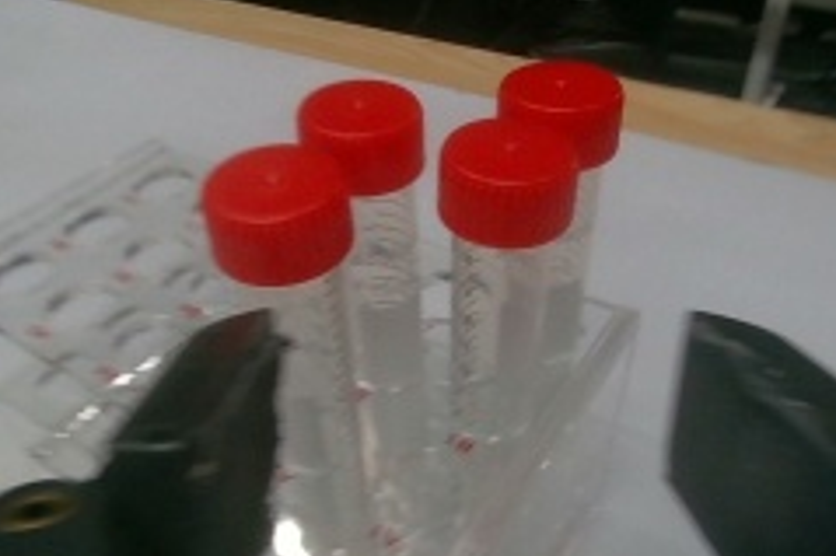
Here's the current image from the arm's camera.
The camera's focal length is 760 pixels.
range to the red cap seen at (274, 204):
101 millimetres
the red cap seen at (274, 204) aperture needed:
19 millimetres
